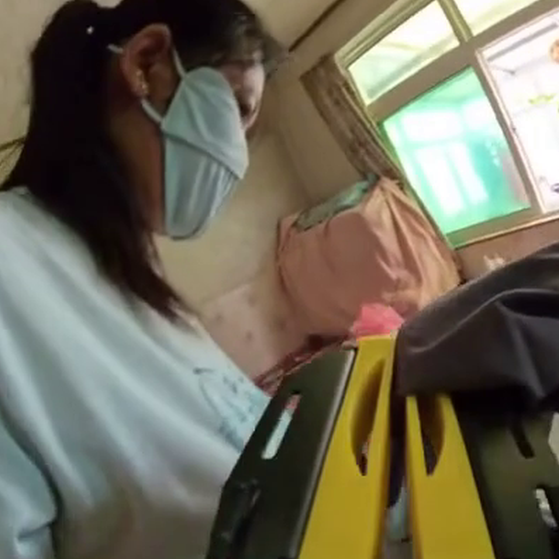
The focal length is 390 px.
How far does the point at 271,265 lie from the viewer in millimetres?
3194

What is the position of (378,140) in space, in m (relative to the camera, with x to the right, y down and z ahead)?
(0.665, -1.022, 2.725)

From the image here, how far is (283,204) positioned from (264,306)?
0.876 m

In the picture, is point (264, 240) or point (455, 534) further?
point (264, 240)

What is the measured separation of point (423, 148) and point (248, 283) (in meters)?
1.631

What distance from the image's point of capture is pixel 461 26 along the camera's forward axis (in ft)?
6.563

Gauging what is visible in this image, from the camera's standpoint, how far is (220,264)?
119.33 inches

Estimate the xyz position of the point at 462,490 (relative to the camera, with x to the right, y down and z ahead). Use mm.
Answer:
(33, 40, 61)

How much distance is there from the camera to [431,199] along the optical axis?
8.822ft

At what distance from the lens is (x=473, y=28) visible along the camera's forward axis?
77.92 inches

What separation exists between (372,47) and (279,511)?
3095mm

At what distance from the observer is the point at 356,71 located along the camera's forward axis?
2802 mm

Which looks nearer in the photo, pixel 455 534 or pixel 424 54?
pixel 455 534

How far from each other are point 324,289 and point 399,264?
0.629m

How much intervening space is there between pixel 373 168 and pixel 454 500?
9.644 feet

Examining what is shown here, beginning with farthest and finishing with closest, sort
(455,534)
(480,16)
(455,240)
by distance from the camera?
(455,240)
(480,16)
(455,534)

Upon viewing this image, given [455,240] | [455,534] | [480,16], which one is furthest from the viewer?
[455,240]

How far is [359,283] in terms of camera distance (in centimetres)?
261.8

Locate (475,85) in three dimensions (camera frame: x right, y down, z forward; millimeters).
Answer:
(1136, -1270, 2128)

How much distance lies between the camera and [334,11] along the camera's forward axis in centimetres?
255.0

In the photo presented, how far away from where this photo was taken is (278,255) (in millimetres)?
3212

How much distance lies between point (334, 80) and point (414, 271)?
156.6 centimetres

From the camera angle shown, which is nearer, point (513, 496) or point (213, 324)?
point (513, 496)
